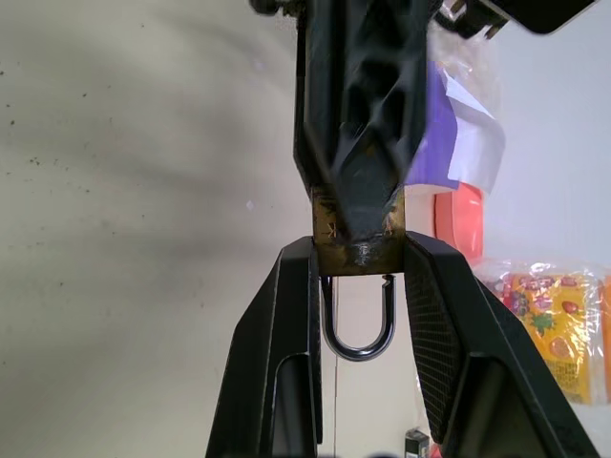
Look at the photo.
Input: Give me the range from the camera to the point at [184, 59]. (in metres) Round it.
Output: Estimated at 0.21 metres.
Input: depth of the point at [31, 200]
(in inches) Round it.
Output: About 5 inches from the camera.
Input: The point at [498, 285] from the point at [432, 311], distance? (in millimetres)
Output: Around 384 millimetres.
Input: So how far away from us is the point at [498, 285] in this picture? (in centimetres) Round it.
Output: Approximately 40 centimetres.
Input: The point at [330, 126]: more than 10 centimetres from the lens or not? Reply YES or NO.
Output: NO
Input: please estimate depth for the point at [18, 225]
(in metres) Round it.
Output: Maybe 0.13 metres.
